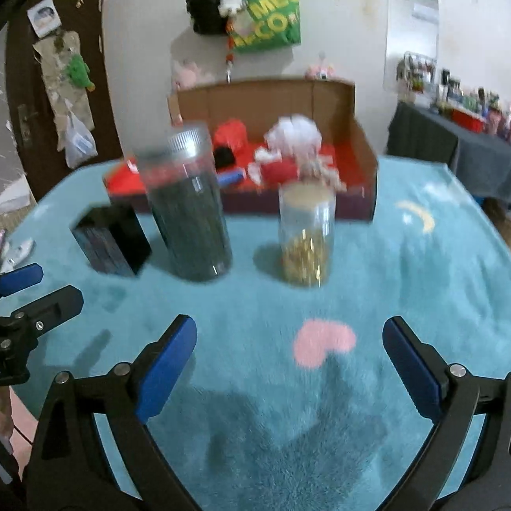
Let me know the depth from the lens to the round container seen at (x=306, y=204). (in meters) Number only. 0.158
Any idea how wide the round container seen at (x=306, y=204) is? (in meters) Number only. 0.040
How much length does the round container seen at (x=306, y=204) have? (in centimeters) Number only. 8.4
